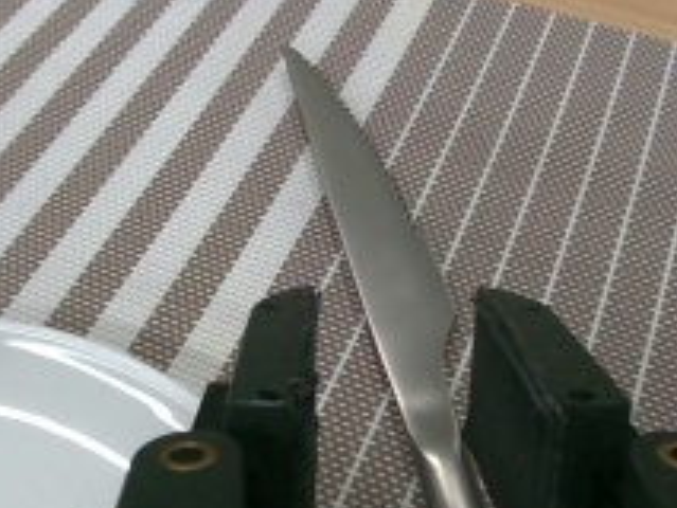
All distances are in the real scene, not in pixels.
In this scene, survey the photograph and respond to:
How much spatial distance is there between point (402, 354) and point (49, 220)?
0.329 ft

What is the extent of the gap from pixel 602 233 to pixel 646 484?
0.406ft

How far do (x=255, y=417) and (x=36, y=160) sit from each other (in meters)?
0.150

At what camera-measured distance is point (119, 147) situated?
197mm

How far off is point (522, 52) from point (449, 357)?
106 millimetres

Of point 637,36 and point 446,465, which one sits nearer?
point 446,465

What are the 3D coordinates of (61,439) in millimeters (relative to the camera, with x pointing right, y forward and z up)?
(-56, 137, -38)

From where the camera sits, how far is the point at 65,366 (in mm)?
140

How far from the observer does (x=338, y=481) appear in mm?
144

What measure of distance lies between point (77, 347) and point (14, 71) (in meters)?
0.115

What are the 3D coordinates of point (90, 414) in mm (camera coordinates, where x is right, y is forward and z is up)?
(-50, 137, -33)

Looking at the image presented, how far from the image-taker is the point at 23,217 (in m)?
0.184

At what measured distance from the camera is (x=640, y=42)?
21.7 cm

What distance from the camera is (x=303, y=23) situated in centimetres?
22.4

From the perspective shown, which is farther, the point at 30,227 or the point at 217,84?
the point at 217,84

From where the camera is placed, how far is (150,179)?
190mm

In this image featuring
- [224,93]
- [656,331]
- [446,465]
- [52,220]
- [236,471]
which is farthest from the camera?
[224,93]

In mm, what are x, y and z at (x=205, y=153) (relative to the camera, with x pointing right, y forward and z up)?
(-37, 195, 28)

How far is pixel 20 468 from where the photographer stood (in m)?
0.137

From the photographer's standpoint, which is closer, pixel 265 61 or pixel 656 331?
pixel 656 331

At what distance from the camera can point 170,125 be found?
0.659 feet

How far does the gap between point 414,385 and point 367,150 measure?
7.0cm

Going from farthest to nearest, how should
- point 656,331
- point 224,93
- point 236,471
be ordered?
1. point 224,93
2. point 656,331
3. point 236,471
